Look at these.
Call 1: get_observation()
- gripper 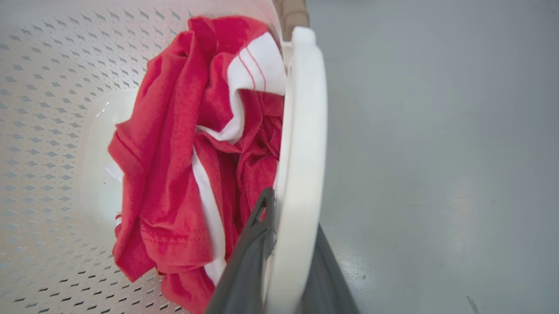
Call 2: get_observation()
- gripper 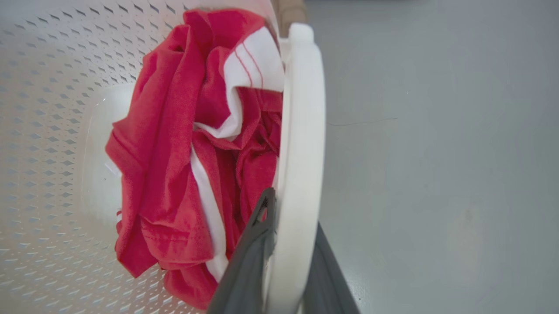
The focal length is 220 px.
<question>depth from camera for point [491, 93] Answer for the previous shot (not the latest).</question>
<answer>7.3 inches.</answer>
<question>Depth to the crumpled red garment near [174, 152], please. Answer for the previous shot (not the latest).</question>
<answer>4.4 inches.</answer>
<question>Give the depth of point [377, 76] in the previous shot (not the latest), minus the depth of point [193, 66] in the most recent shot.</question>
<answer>3.3 inches.</answer>
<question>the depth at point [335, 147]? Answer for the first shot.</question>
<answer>8.1 inches.</answer>
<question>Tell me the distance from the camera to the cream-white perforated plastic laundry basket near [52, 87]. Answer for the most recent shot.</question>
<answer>7.1 inches.</answer>
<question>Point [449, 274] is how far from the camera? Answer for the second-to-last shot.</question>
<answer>7.2 inches.</answer>
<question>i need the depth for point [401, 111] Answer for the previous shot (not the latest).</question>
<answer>7.7 inches.</answer>
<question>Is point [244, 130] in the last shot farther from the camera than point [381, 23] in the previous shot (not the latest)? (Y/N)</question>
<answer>N.</answer>
